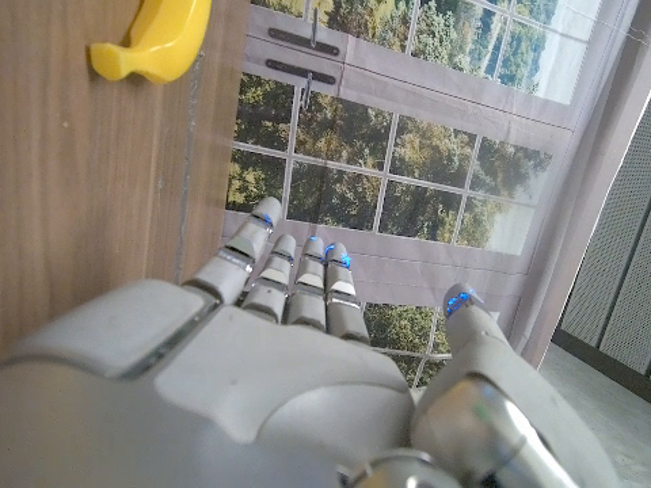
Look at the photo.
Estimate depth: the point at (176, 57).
The camera sees the point at (176, 57) at a depth of 204 mm.
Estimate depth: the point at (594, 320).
The camera sees the point at (594, 320) at a depth of 1206 mm.
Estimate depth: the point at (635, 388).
The camera sees the point at (635, 388) at a depth of 1021 mm.
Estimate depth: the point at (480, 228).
The camera sees the point at (480, 228) at a depth of 682 mm.
